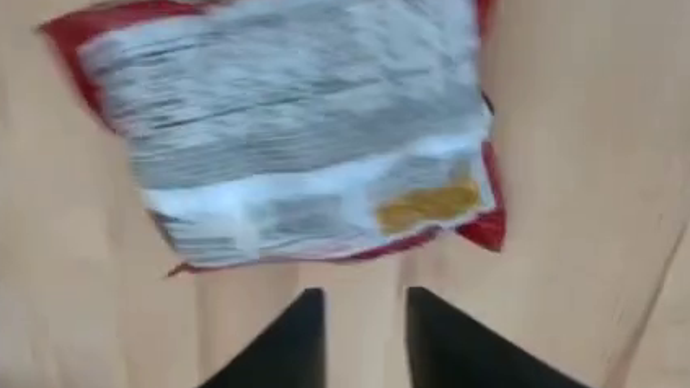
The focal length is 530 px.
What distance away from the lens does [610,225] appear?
192mm

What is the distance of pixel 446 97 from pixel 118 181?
0.522 feet

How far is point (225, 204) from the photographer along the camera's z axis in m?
0.17

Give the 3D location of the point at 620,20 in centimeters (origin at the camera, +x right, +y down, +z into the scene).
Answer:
(8.5, -5.4, 17.0)

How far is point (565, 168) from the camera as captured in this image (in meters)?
0.19

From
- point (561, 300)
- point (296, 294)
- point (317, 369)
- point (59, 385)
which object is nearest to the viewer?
point (317, 369)

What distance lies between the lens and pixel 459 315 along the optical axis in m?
0.09

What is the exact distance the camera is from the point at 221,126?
0.540 ft

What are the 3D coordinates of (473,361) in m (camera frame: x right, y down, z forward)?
(0.018, 0.023, 0.073)

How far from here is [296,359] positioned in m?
0.07

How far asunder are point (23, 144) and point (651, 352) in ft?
0.94

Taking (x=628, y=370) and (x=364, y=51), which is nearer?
(x=364, y=51)

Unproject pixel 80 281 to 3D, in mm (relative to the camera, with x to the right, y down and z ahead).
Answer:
(-139, 46, 270)

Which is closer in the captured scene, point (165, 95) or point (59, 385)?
point (165, 95)

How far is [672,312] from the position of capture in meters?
0.20

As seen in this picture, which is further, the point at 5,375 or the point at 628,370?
the point at 5,375

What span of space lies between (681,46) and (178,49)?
0.503ft

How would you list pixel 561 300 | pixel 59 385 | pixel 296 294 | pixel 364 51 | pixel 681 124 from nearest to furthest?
pixel 364 51, pixel 681 124, pixel 561 300, pixel 296 294, pixel 59 385

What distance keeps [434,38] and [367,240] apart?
68 mm

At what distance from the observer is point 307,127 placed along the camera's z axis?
16.3 centimetres

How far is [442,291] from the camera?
0.22 metres

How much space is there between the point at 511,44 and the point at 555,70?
17mm

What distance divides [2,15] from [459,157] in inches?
8.04
